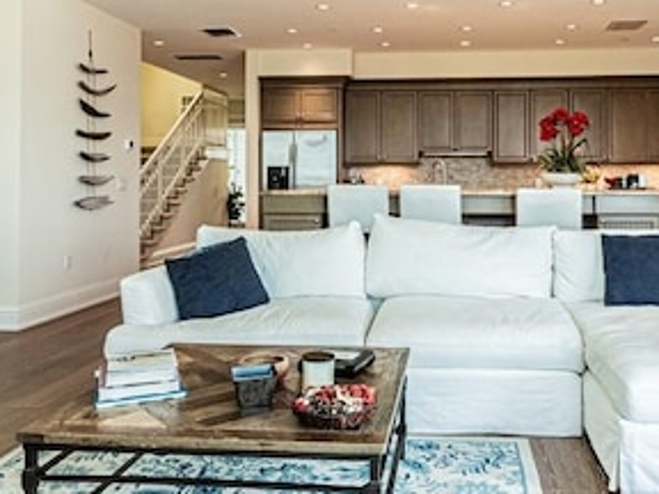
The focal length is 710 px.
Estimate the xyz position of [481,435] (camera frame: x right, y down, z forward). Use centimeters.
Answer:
(68, 82, 317)

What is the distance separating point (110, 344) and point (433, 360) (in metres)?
1.45

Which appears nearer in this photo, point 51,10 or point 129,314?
point 129,314

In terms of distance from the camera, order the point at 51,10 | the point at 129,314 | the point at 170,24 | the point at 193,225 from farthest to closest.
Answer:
1. the point at 193,225
2. the point at 170,24
3. the point at 51,10
4. the point at 129,314

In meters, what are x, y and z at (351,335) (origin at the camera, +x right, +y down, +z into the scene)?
(0.11, 0.39, 3.28)

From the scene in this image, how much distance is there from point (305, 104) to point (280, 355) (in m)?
6.48

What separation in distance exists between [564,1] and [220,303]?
4.32 meters

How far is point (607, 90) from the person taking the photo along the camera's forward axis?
8283mm

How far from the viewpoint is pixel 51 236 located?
609cm

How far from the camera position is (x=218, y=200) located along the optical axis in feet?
38.6

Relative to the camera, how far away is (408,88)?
873cm

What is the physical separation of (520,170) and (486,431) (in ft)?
20.0

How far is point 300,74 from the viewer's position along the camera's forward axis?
871cm

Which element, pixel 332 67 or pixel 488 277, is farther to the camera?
pixel 332 67

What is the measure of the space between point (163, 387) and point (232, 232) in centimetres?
193

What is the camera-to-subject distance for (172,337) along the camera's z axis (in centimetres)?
332

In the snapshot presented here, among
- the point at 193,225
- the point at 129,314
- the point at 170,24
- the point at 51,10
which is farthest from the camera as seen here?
the point at 193,225

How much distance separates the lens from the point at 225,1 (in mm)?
6224

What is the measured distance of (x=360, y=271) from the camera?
13.0 ft

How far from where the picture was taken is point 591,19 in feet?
22.0

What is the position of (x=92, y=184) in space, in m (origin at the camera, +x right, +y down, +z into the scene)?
(-2.05, -0.58, 6.48)

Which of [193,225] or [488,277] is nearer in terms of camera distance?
[488,277]

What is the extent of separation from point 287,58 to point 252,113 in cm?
81
